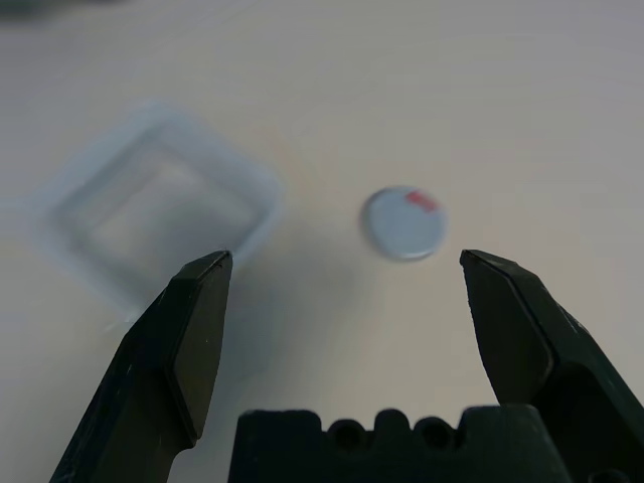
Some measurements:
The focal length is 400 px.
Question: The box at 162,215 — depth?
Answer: 25.4 centimeters.

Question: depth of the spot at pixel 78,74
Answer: 31.3 centimeters.

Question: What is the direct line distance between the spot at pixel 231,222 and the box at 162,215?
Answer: 4.5 centimeters.

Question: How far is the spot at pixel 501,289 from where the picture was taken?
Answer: 9.9 centimeters.

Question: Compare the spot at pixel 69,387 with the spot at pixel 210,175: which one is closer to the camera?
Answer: The spot at pixel 69,387.

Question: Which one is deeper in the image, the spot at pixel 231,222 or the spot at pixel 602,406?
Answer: The spot at pixel 231,222.

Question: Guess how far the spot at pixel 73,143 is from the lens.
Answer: 28.0 centimeters.

